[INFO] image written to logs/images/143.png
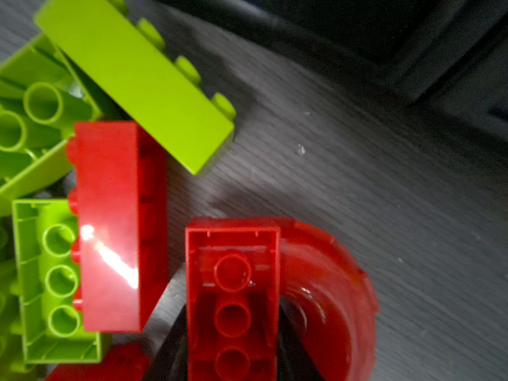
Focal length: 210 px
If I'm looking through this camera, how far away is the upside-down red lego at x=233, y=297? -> 7.5 centimeters
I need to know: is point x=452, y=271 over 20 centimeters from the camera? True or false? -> False
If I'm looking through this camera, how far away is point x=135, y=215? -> 6.4 centimeters
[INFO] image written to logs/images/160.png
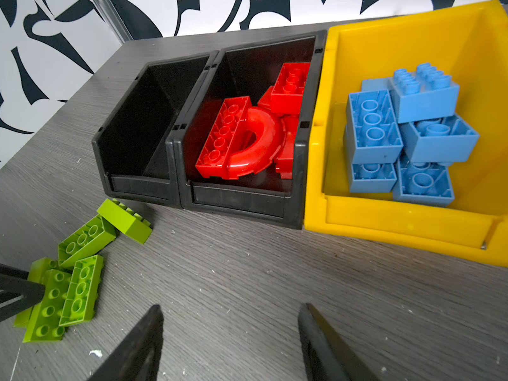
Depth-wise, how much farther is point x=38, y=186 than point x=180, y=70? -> 7.1 centimeters
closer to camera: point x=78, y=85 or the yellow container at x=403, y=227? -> The yellow container at x=403, y=227
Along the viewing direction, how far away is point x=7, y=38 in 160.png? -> 43.9 centimeters
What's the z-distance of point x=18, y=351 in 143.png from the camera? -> 8.1 centimeters
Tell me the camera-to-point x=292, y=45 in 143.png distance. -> 6.7 centimeters
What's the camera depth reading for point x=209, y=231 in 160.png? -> 22.9 centimeters
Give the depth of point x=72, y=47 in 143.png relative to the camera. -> 5.9 centimeters
